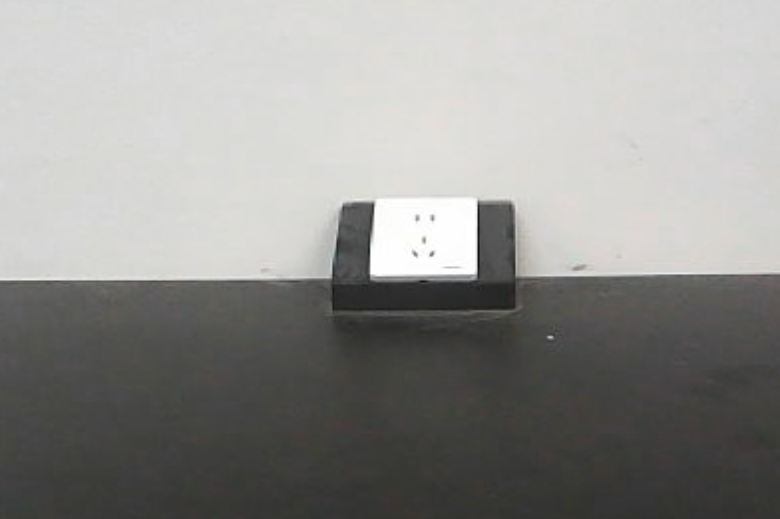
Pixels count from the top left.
- width of the wall socket seen at (x=420, y=237): 8.5 cm
- camera depth of the wall socket seen at (x=420, y=237): 79.2 cm
